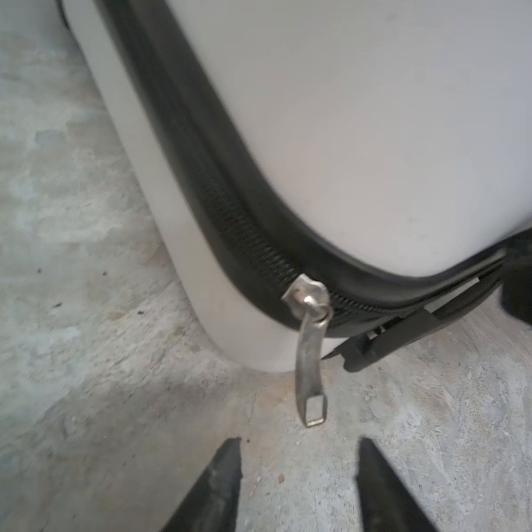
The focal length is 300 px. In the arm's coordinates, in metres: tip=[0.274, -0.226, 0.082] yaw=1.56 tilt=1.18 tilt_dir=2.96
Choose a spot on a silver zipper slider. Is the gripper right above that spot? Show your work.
Silver zipper slider: at (306, 298)
Spot straight below the gripper: (237, 485)
Error right in the picture: about -0.015 m, ignoring height (the point only appears right of the landing spot because of the viewpoint)
Error up in the picture: about 0.025 m
Picture right, in the arm's axes = (cos(yaw), sin(yaw)) = (cos(1.56), sin(1.56)) = (0.011, 1.000)
Picture up, in the arm's axes = (-sin(yaw), cos(yaw)) = (-1.000, 0.011)
Move = error right * picture right + error up * picture up = -0.015 * (0.011, 1.000) + 0.025 * (-1.000, 0.011) = (-0.025, -0.015) m
New position = tip + move = (0.274, -0.226) + (-0.025, -0.015) = (0.249, -0.241) m
Length of the move = sqrt((-0.025)^2 + (-0.015)^2) = 0.029 m
Lined up (within 0.02 m)? 0.029 >= 0.02, so no
